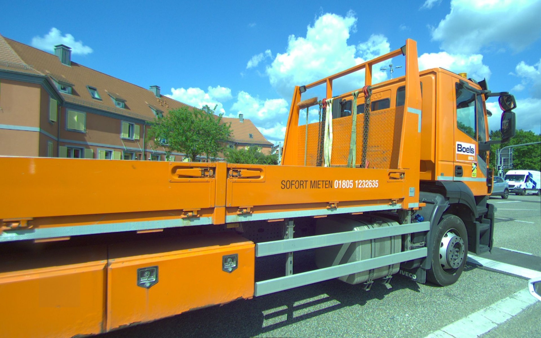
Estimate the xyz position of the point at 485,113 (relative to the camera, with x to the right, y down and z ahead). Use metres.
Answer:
(3.41, -0.88, 4.46)

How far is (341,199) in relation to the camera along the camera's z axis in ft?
8.39

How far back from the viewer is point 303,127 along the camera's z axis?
16.3ft

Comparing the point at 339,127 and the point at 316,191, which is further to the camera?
the point at 339,127

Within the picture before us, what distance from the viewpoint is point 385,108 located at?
3.56 meters

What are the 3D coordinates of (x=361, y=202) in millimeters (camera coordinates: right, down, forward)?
(881, 305, 2752)

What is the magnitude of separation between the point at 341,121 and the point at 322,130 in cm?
35

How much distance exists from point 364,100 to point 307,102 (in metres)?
1.29

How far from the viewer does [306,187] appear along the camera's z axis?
7.67ft

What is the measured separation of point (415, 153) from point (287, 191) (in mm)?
2407

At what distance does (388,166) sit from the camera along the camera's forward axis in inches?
139

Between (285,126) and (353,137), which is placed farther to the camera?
(285,126)

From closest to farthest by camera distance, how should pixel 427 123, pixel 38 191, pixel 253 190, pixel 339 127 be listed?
pixel 38 191
pixel 253 190
pixel 427 123
pixel 339 127

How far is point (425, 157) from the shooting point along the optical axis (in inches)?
147

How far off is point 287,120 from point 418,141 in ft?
8.18

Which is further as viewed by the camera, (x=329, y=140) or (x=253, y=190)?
(x=329, y=140)

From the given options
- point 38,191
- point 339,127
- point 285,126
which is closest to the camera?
point 38,191

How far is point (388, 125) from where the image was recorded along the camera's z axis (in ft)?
11.6

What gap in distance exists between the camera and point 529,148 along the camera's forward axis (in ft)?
212

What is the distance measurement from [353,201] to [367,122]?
1.56m

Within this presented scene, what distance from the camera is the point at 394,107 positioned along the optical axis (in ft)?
11.4

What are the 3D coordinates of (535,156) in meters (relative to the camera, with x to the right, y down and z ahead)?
(58.76, -3.06, 62.07)

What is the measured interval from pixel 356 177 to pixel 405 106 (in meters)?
1.15
